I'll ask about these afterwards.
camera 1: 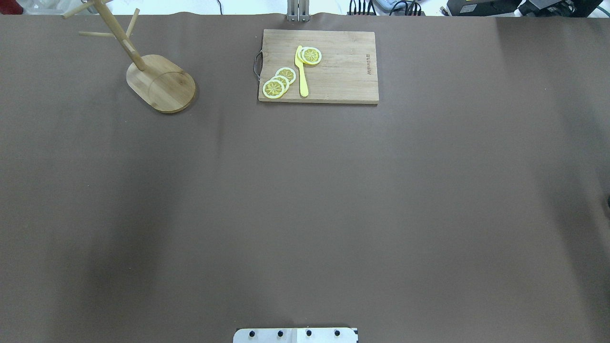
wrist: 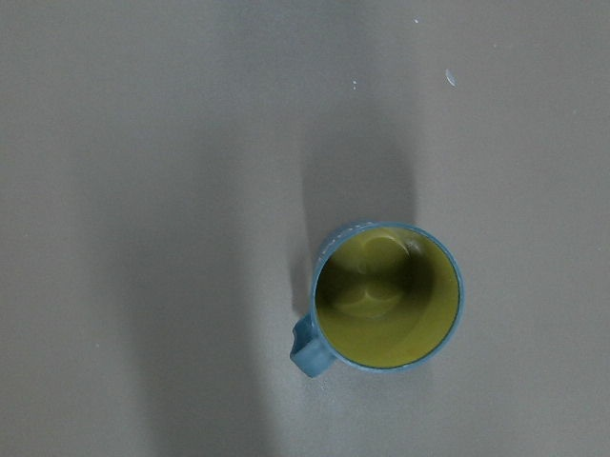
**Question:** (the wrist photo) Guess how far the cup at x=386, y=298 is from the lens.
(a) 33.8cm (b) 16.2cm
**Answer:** a

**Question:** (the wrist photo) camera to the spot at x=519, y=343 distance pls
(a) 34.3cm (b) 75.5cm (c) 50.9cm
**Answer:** a

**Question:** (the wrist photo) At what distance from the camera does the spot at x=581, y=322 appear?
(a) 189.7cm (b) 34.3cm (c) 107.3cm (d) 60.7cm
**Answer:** b

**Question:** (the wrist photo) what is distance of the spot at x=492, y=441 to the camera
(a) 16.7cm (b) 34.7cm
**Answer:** b

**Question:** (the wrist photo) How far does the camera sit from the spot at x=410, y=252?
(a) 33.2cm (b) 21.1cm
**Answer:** a

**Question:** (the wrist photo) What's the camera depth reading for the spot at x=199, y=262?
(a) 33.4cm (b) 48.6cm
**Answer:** a

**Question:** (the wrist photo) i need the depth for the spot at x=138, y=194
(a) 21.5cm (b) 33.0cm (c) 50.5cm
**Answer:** b

